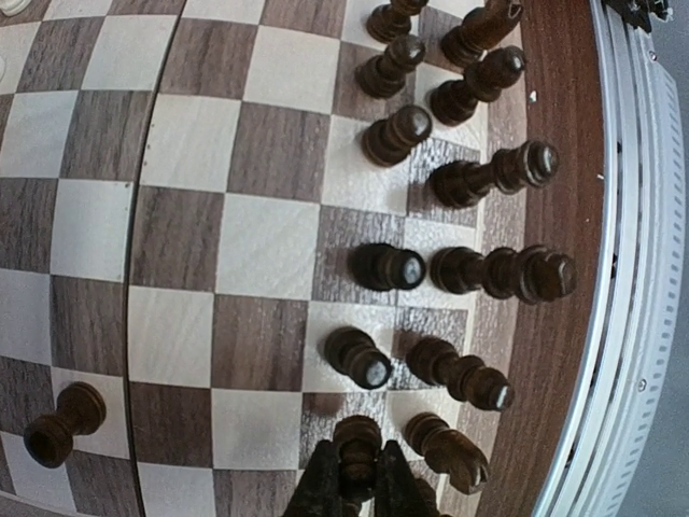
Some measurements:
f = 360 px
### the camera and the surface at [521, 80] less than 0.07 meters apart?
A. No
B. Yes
A. No

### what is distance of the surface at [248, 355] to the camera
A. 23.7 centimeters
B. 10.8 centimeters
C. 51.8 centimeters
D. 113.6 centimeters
B. 10.8 centimeters

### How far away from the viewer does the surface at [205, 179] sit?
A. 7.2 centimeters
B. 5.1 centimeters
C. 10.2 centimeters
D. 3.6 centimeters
C. 10.2 centimeters

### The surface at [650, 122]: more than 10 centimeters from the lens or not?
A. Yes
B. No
A. Yes

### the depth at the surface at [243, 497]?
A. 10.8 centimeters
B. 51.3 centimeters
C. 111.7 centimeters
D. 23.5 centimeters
A. 10.8 centimeters

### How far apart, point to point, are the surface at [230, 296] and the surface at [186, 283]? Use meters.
0.014 meters.

